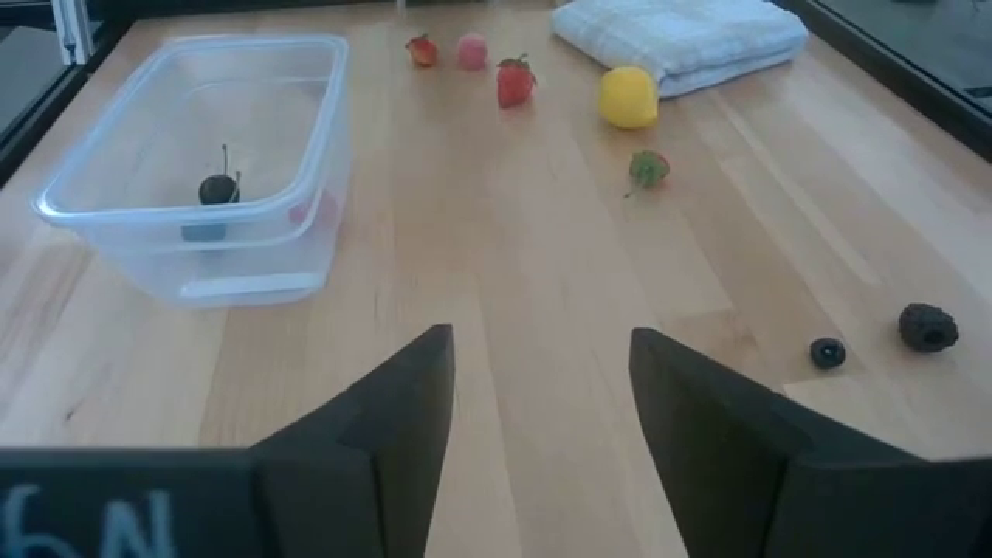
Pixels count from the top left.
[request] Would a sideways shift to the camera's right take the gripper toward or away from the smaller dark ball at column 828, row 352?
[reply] toward
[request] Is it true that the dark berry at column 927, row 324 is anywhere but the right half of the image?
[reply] no
